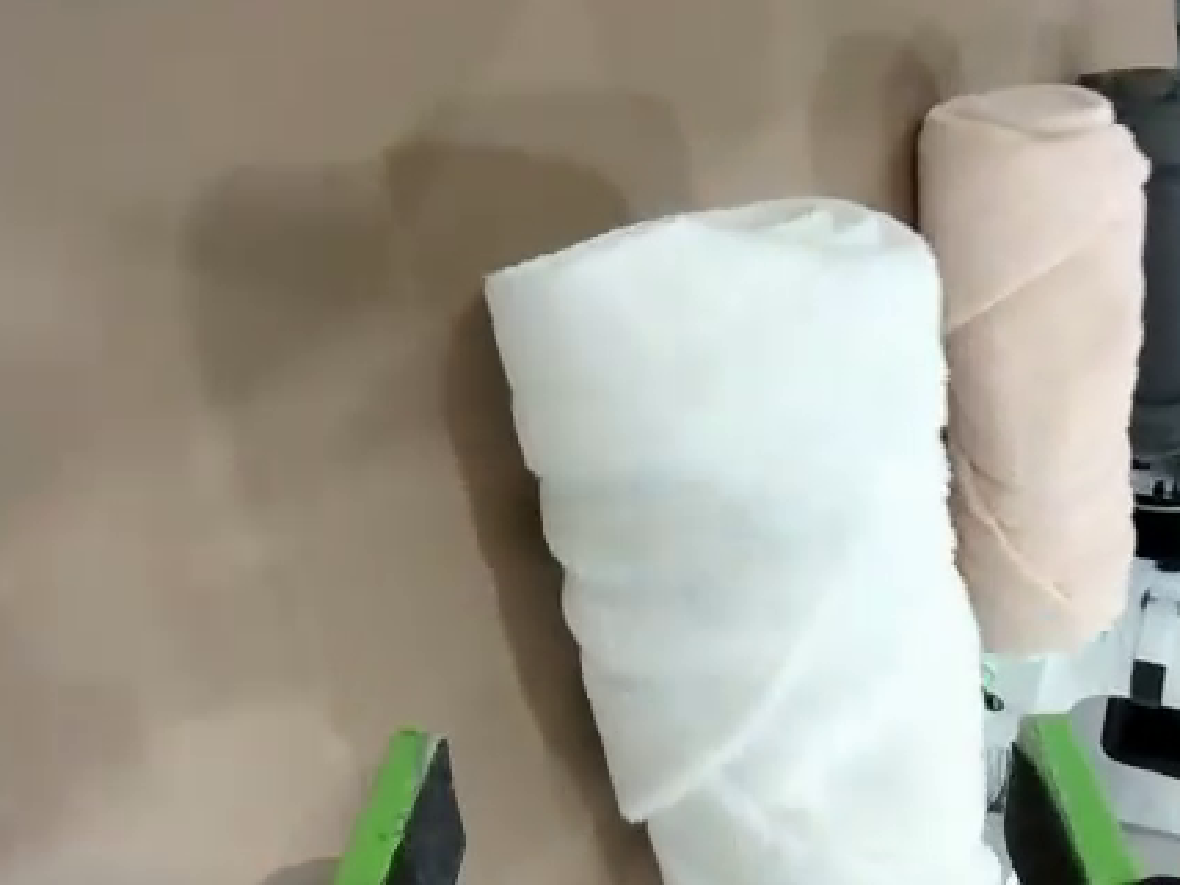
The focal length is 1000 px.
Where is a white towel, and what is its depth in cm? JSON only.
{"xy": [729, 373], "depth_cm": 15.3}
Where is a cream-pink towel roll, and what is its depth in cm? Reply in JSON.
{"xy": [1029, 199], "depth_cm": 29.1}
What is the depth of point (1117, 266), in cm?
30.2
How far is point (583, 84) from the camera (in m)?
0.197
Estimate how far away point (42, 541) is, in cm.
12.1
